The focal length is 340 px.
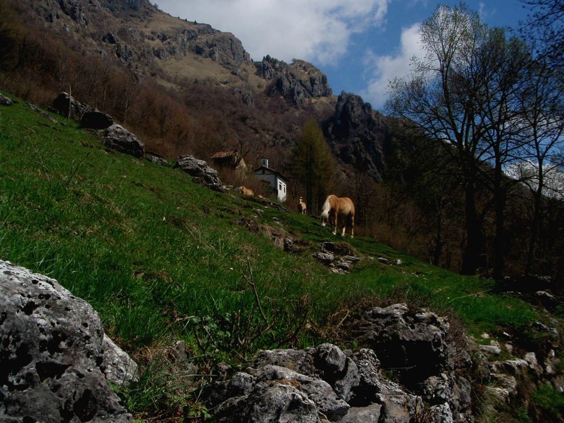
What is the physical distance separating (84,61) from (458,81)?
2074 inches

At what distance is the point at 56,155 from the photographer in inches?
461

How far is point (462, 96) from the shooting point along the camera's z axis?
20078 millimetres

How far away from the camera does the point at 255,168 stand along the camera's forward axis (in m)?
69.0

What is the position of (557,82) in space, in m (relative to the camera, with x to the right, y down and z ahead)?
(11.19, -5.22, 13.98)

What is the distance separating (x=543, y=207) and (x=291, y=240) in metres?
15.5

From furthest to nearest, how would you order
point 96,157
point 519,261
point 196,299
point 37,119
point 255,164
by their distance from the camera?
point 255,164 > point 519,261 > point 37,119 > point 96,157 > point 196,299

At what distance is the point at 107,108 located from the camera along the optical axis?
149 ft

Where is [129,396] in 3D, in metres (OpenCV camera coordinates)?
(-0.83, 1.00, 1.86)

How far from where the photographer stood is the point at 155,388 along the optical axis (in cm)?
199

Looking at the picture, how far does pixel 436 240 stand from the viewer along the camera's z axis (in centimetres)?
3138

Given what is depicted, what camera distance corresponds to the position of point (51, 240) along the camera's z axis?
4.49 m

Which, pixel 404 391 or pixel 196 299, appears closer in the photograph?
pixel 404 391

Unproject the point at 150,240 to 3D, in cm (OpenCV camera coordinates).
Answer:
(-258, 57, 673)

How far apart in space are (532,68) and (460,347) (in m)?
12.3

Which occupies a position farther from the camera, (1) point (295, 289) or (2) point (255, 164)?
(2) point (255, 164)

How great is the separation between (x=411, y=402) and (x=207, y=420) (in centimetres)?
171

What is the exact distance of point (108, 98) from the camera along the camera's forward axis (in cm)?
4750

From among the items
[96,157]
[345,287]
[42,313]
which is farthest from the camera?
[96,157]

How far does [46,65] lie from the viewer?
43.0 m

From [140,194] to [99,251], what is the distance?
7.59 m

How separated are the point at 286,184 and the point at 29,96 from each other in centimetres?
5176

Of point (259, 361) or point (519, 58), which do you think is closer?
point (259, 361)
